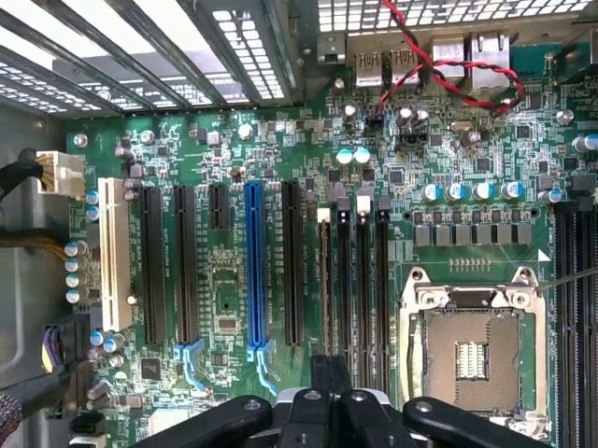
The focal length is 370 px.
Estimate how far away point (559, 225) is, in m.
0.192
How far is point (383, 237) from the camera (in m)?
0.198
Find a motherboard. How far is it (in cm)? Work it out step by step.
Position in the image: (260, 240)
Endpoints: (73, 246), (574, 245)
Size in the image = √((574 - 73)² + (246 - 245)²) = 501 px
Real size ≈ 27.5 cm
Distance = focal length × real size / size in the image = 370 × 27.5 / 501 = 20.3 cm
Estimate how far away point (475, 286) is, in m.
0.194
